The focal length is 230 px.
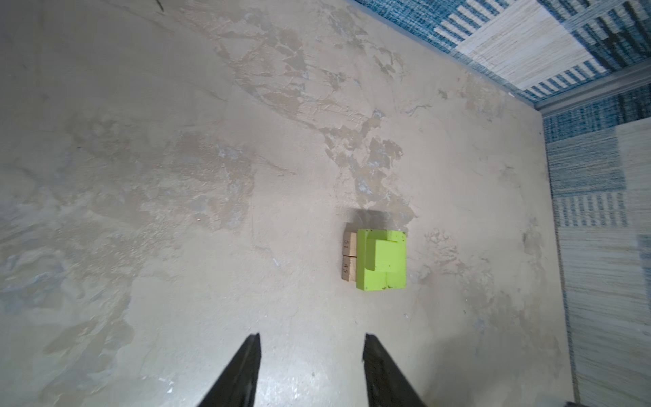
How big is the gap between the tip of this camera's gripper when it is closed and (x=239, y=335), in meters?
0.147

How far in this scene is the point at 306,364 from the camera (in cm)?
23.1

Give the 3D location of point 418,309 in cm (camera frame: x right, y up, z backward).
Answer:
(14.2, -14.1, -30.6)

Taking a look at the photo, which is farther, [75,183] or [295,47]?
[295,47]

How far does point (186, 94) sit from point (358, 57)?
0.738 feet

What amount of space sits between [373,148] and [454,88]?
0.765 ft

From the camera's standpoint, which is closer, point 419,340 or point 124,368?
point 124,368

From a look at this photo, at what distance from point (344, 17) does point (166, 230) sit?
328mm

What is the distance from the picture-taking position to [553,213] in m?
0.517

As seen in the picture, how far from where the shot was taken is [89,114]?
0.180 meters

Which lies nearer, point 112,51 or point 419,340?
point 112,51

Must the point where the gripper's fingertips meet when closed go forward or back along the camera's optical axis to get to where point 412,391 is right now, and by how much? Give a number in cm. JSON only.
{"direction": "back", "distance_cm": 3.3}

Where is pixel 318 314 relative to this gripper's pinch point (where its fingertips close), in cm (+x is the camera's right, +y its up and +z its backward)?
(0.7, -6.6, -14.9)

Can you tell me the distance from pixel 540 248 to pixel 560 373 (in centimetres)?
22.5

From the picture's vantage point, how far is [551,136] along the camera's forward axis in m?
0.571

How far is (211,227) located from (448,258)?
13.11 inches

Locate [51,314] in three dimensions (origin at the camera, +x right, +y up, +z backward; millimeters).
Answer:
(-181, -77, -158)

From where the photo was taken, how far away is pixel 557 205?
55.0cm

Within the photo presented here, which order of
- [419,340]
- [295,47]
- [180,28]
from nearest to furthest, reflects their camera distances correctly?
[180,28]
[295,47]
[419,340]

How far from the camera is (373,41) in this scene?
1.083 feet

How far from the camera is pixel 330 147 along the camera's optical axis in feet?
0.903

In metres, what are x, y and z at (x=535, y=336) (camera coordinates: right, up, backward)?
(0.418, -0.243, -0.425)

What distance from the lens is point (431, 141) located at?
35.9 cm

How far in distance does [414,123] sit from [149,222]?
0.354m

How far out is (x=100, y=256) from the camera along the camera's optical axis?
173 millimetres

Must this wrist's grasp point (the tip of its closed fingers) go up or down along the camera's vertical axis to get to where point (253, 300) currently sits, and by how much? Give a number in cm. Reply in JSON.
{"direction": "down", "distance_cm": 4.1}

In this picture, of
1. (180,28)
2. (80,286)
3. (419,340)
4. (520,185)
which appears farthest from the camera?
(520,185)
